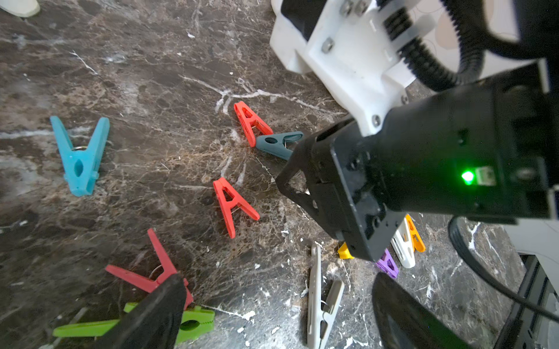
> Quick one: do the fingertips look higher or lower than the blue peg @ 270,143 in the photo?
Lower
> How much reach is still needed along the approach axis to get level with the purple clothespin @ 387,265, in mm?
93 mm
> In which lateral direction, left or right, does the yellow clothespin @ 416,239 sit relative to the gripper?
Right
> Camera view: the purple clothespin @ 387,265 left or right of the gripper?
Right
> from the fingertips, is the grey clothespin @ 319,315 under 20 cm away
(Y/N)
Y
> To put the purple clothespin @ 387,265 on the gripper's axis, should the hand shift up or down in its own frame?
Down
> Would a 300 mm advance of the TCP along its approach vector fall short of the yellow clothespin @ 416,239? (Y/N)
N
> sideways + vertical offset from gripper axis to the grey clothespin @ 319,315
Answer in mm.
36 mm right, 88 mm down
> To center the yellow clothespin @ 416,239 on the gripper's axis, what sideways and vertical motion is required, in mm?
191 mm right, 108 mm down
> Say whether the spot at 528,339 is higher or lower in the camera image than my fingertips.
Lower
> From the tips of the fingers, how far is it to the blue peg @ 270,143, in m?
0.141 m
